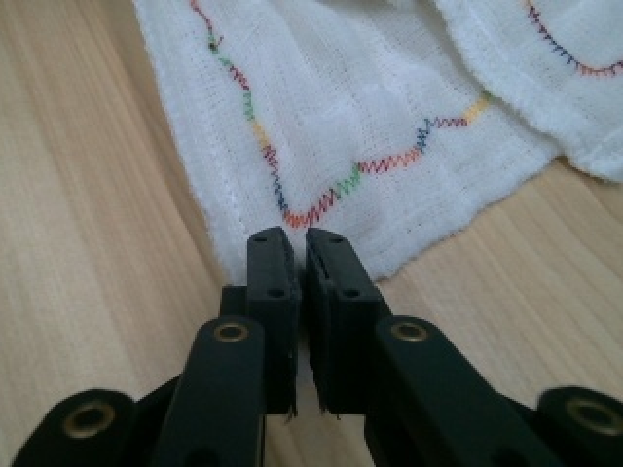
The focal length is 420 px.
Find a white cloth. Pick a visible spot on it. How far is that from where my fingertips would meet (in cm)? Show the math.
Where the fingertips would meet: at (293, 257), depth ≈ 11.2 cm
White cloth: at (345, 137), depth ≈ 11.3 cm
Forward = object depth − fingertip depth = 11.3 − 11.2 = 0.1 cm
Right of the fingertips ≈ 1.4 cm
Down from the fingertips ≈ -3.2 cm
Distance = √(forward² + right² + down²) = √(0.1² + 1.4² + (-3.2)²) = 3.5 cm
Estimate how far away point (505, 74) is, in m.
0.129
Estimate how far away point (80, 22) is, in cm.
14.5
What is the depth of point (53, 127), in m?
0.128
